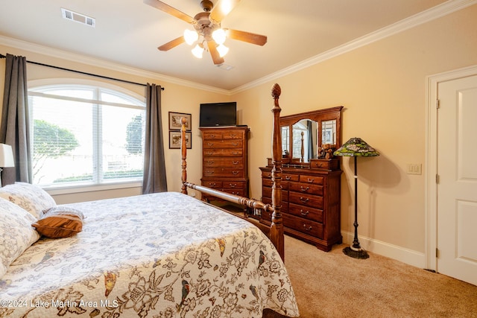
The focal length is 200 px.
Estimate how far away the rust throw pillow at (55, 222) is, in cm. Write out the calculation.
Edges: (31, 224), (83, 224)
Physical size ≈ 34.9 cm
Apparent size = 83 − 31 = 52 px
Depth = focal length × physical size ÷ apparent size = 200 × 34.9 ÷ 52 = 134.2 cm
